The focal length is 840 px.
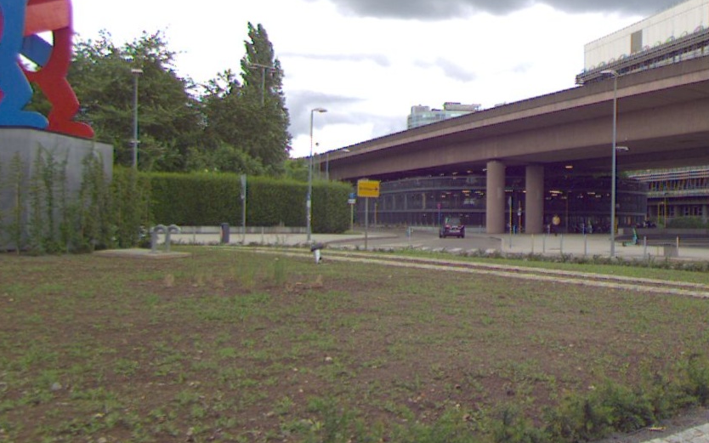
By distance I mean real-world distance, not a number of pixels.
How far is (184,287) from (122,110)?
5526 cm

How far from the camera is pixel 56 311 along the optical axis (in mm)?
9179

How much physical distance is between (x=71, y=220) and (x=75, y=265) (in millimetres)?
4295

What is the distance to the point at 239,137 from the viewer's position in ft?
219

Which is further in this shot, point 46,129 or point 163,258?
point 46,129

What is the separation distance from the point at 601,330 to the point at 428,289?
10.5ft

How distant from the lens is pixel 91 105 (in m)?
63.6

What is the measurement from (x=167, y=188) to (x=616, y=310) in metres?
52.0

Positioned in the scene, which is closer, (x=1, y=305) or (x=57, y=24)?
(x=1, y=305)

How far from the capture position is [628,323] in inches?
338

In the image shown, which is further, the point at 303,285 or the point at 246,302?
the point at 303,285

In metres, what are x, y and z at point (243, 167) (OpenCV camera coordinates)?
(-7.99, -3.86, 64.64)

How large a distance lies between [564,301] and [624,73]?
52056 millimetres

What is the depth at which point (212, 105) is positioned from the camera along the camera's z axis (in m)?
68.4

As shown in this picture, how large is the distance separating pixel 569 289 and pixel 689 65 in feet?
149

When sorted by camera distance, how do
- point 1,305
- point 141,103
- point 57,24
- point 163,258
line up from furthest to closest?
point 141,103, point 57,24, point 163,258, point 1,305

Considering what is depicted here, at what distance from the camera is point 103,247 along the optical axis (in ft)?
57.1

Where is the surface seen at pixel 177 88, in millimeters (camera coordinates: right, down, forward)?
(-12711, -9466, 64423)

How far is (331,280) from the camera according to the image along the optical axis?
12.1 m

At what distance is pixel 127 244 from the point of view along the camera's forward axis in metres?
18.1

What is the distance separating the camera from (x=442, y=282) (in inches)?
469

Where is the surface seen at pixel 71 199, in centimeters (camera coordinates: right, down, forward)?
(-539, -43, 1747)

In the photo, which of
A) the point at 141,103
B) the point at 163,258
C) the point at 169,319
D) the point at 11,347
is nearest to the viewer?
the point at 11,347
